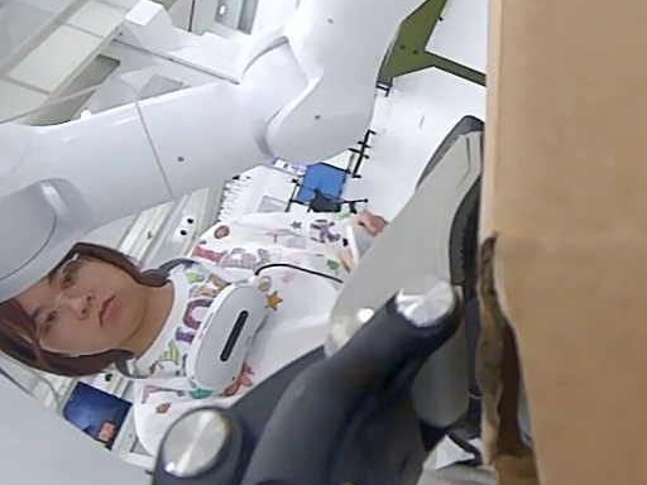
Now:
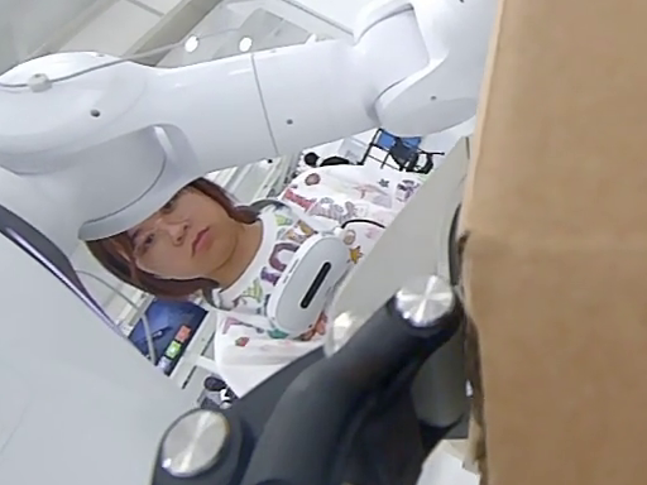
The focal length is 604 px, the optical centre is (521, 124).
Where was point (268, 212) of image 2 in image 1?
[178, 272]
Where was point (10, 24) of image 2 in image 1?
out of view
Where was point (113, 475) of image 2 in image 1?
out of view
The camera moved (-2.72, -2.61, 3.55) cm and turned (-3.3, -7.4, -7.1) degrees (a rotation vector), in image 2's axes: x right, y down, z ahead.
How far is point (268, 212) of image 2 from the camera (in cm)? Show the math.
In image 1: (178, 272)
Lens distortion: too large to triangulate
Depth by eye ~ 98.1 cm
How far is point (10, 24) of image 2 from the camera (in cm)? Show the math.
In image 1: out of view, so can't triangulate
Depth by eye ~ 439.6 cm
